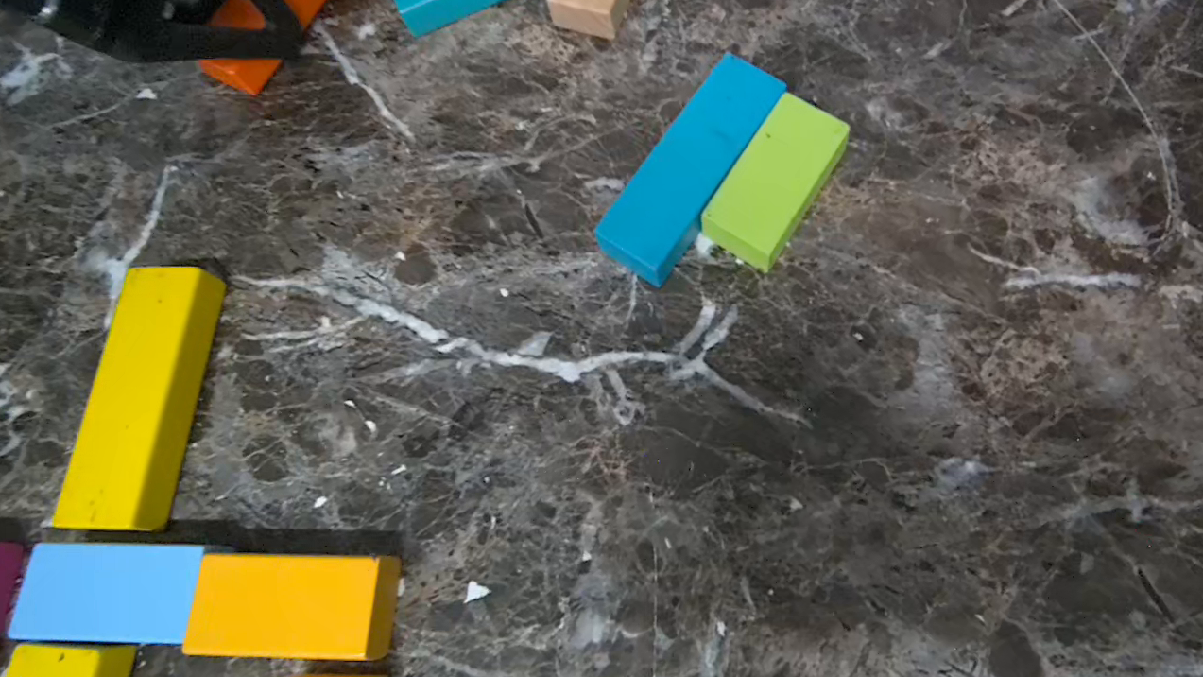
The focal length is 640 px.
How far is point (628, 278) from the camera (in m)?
0.246
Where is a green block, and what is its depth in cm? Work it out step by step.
Location: (779, 175)
Endpoints: (730, 251), (820, 111)
Size in the image = sqrt((820 - 730)**2 + (251 - 111)**2) = 166 px
Actual size ~ 6.3 cm
Depth = focal length * actual size / size in the image = 640 * 6.3 / 166 = 24.3 cm
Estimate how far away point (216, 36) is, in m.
0.242
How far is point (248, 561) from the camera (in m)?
0.207
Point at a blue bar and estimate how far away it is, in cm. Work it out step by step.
Location: (646, 234)
Endpoints: (623, 264), (762, 71)
Size in the image = sqrt((762 - 623)**2 + (264 - 71)**2) = 238 px
Actual size ~ 9.3 cm
Depth = focal length * actual size / size in the image = 640 * 9.3 / 238 = 25.0 cm
